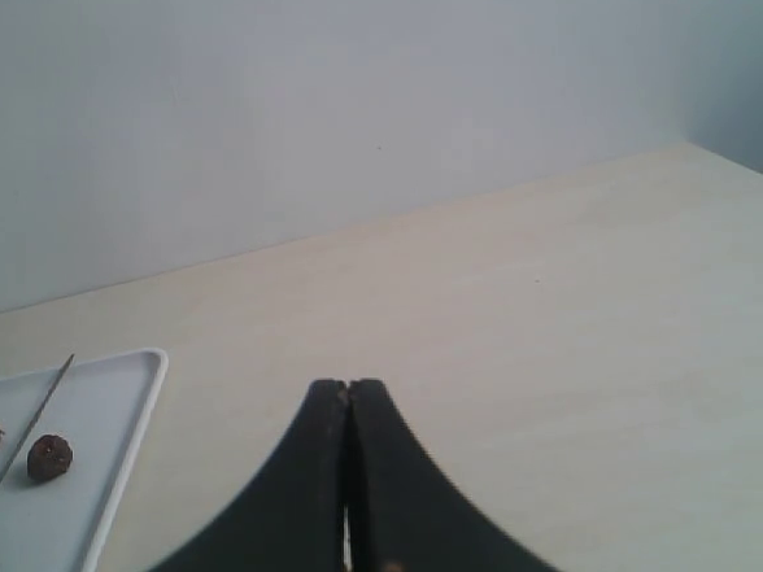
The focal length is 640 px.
fingertip centering move for the tray at 129,455: 14 centimeters to the left, 20 centimeters down
the tray at 129,455 forward separation from the jaw tips along the gripper's pointing direction: 25 centimeters
